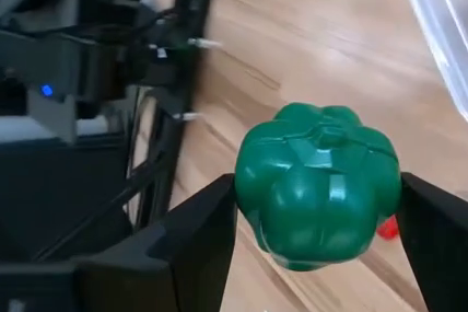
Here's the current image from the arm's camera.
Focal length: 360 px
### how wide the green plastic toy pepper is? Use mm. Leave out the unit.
43

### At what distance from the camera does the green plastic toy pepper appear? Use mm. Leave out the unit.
91

